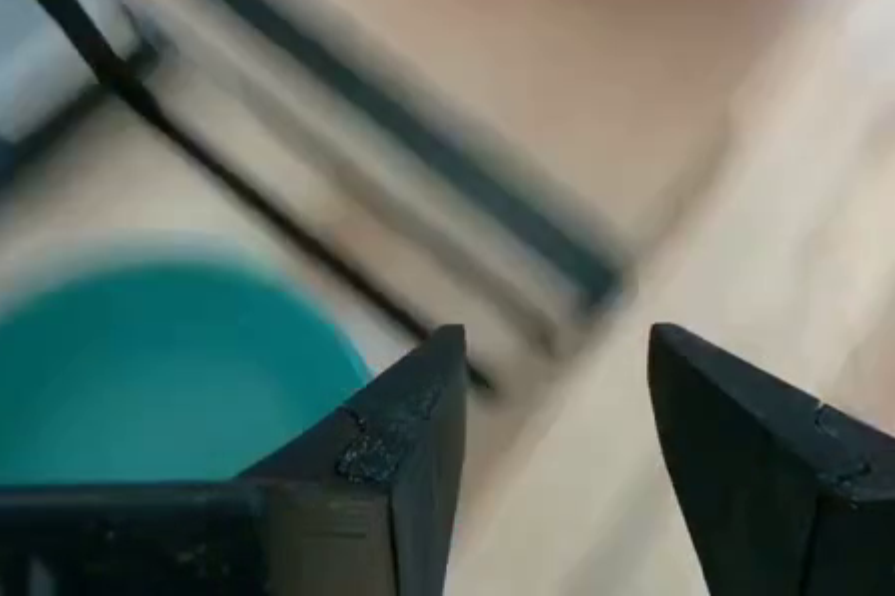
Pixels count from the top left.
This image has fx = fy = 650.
Left of the end effector or right of it, where's the green bowl at column 149, row 375?
Left
What distance along the pointing axis separates the jaws from the green bowl at column 149, row 375, in metres? A rough figure will do.
0.13 m
